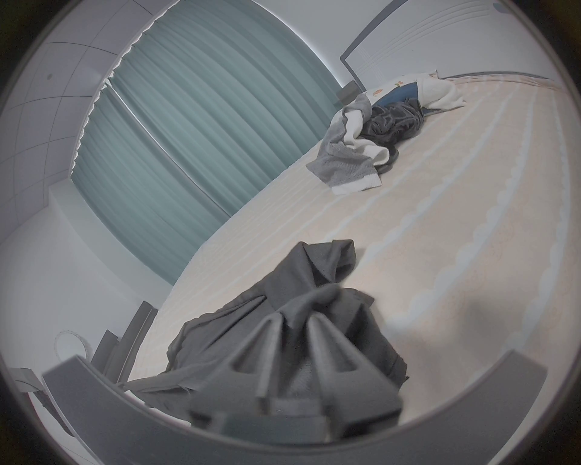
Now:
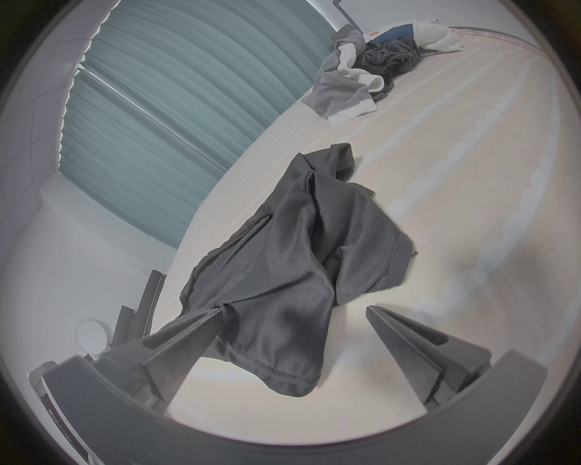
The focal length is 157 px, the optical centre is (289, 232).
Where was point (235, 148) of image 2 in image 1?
[239, 193]
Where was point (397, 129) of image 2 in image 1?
[402, 216]
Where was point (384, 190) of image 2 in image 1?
[385, 298]
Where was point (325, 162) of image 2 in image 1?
[325, 259]
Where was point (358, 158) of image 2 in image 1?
[360, 250]
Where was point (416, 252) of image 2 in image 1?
[408, 377]
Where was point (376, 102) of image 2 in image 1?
[380, 175]
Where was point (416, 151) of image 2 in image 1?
[422, 251]
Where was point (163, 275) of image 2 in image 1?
[154, 309]
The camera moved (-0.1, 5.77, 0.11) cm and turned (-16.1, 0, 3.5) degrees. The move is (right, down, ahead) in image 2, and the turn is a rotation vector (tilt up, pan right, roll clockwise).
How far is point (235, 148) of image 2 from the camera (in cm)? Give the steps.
In image 1: (239, 193)
Lens distortion: too large to triangulate
Estimated depth ≈ 139.3 cm
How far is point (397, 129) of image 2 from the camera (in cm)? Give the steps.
In image 1: (402, 216)
Lens distortion: too large to triangulate
Estimated depth ≈ 15.2 cm
